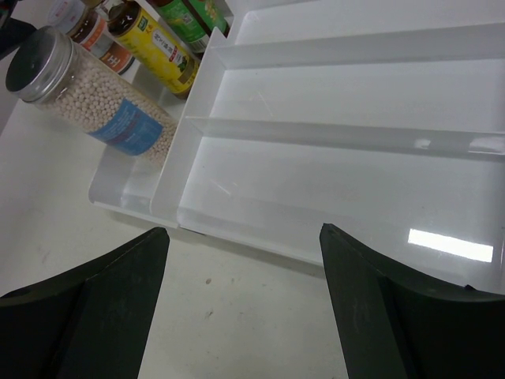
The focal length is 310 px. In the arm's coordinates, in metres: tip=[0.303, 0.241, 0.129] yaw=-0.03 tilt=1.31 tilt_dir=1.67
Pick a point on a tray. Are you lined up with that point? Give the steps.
Tray: at (358, 96)
Spot straight below the gripper: (311, 267)
Offset right in the picture ≈ 0.056 m
Offset up in the picture ≈ 0.137 m
Picture right, in the arm's axes = (cos(yaw), sin(yaw)) = (cos(-0.03), sin(-0.03)) = (1.000, -0.030)
Picture up, in the arm's axes = (-sin(yaw), cos(yaw)) = (0.030, 1.000)
Move = offset right × picture right + offset up × picture up = 0.056 × (1.000, -0.030) + 0.137 × (0.030, 1.000) = (0.060, 0.135) m
Goal = tip + move = (0.303, 0.241) + (0.060, 0.135) = (0.363, 0.376) m
Length of the move = √(0.060² + 0.135²) = 0.148 m
Lined up (within 0.02 m)? 0.148 ≥ 0.02, so no
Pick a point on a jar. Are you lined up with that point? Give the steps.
Jar: at (53, 74)
Spot straight below the gripper: (311, 267)
Offset right in the picture ≈ -0.128 m
Offset up in the picture ≈ 0.120 m
Picture right, in the arm's axes = (cos(yaw), sin(yaw)) = (cos(-0.03), sin(-0.03)) = (1.000, -0.030)
Picture up, in the arm's axes = (-sin(yaw), cos(yaw)) = (0.030, 1.000)
Move = offset right × picture right + offset up × picture up = -0.128 × (1.000, -0.030) + 0.120 × (0.030, 1.000) = (-0.124, 0.124) m
Goal = tip + move = (0.303, 0.241) + (-0.124, 0.124) = (0.179, 0.365) m
Length of the move = √((-0.124)² + 0.124²) = 0.175 m
Lined up (within 0.02 m)? 0.175 ≥ 0.02, so no
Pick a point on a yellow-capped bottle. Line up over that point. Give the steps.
Yellow-capped bottle: at (130, 24)
Spot straight below the gripper: (311, 267)
Offset right in the picture ≈ -0.108 m
Offset up in the picture ≈ 0.200 m
Picture right, in the arm's axes = (cos(yaw), sin(yaw)) = (cos(-0.03), sin(-0.03)) = (1.000, -0.030)
Picture up, in the arm's axes = (-sin(yaw), cos(yaw)) = (0.030, 1.000)
Move = offset right × picture right + offset up × picture up = -0.108 × (1.000, -0.030) + 0.200 × (0.030, 1.000) = (-0.102, 0.203) m
Goal = tip + move = (0.303, 0.241) + (-0.102, 0.203) = (0.201, 0.444) m
Length of the move = √((-0.102)² + 0.203²) = 0.227 m
Already lined up (within 0.02 m)? 0.227 ≥ 0.02, so no
